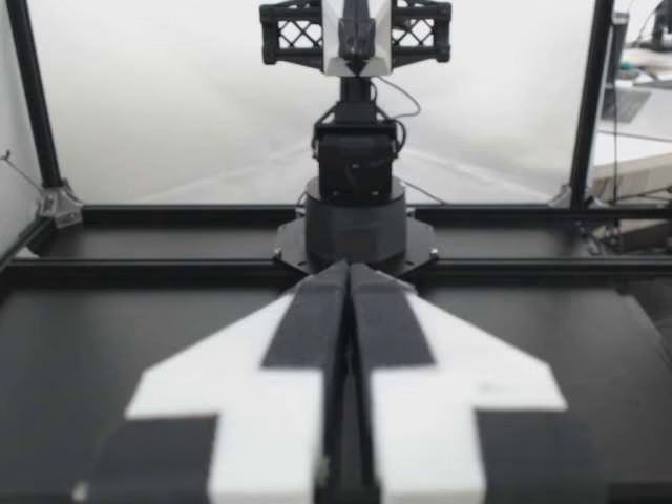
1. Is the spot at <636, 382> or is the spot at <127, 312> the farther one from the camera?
spot at <127, 312>
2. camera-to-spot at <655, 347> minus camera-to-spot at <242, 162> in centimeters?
-36.7
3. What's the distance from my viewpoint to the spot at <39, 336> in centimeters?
67.6
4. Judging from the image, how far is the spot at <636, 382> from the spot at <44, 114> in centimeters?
77.6
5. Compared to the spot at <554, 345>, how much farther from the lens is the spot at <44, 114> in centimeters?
22.2
